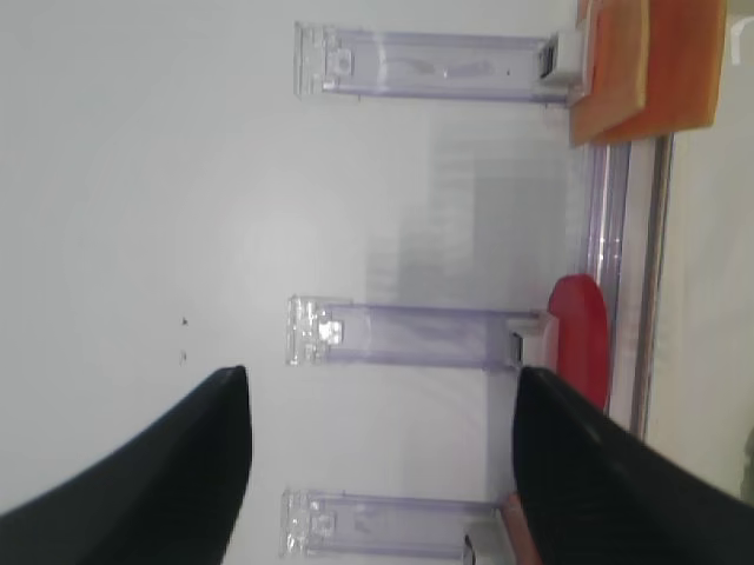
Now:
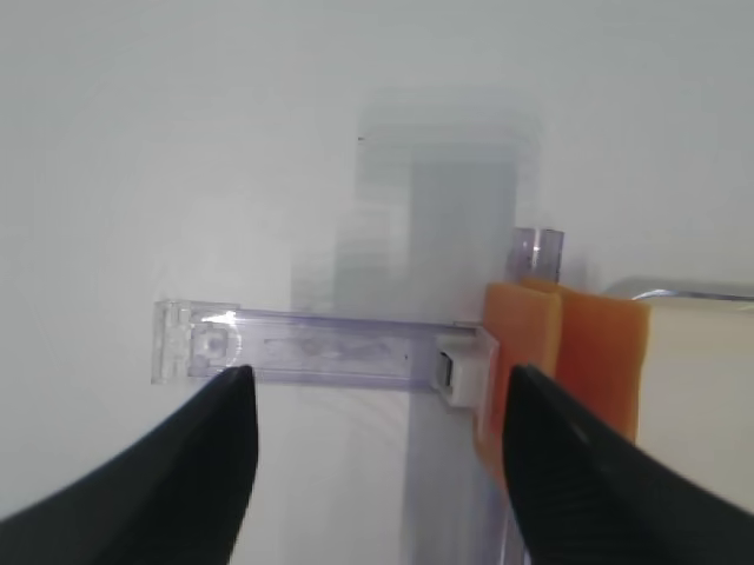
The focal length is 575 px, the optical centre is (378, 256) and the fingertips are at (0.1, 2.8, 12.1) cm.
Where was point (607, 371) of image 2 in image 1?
out of view
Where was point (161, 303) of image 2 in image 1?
[299, 24]
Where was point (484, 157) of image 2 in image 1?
out of view
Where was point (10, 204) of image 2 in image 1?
out of view
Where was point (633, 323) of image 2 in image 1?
out of view
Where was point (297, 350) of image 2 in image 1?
[411, 69]
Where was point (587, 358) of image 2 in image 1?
out of view
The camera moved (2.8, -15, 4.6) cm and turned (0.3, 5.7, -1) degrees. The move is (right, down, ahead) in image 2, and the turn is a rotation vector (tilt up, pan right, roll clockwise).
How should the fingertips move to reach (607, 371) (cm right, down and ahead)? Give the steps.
Same point in image 1: out of view, so can't triangulate
Estimated depth ~ 20.8 cm
Right of the camera = (x - centre x) * depth / focal length = (607 - 378) * 20.8 / 575 = 8.3 cm
Down from the camera = (y - centre y) * depth / focal length = (371 - 256) * 20.8 / 575 = 4.2 cm
Offset = (right, down, depth) - fingertips = (8.3, 4.2, 20.8) - (0.1, 2.8, 12.1) = (8.2, 1.4, 8.7) cm
Between the fingers? no
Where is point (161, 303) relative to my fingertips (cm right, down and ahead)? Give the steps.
Same point in image 1: (299, 24)
Lens distortion: small
With the camera's turn undone = (299, 24) rotated by (-0.3, -5.7, 1) degrees = (244, 21)
Shift in y = 21 - 303 = -282 px
Pixels from centre = 21 - 256 = -235 px
Depth = (focal length * move down - pixels from centre * move ahead) / shift = (575 * (-15) - (-235) * 4.6) / (-282) = (-8625 - (-1081)) / (-282) = -7544 / (-282) = 26.8 cm
Right of the camera = (x - centre x) * depth / focal length = (161 - 378) * 26.8 / 575 = -10.1 cm
Down from the camera = (y - centre y) * depth / focal length = (303 - 256) * 26.8 / 575 = 2.2 cm
Offset = (right, down, depth) - fingertips = (-10.1, 2.2, 26.8) - (0.1, 2.8, 12.1) = (-10.2, -0.6, 14.7) cm
Between the fingers? no
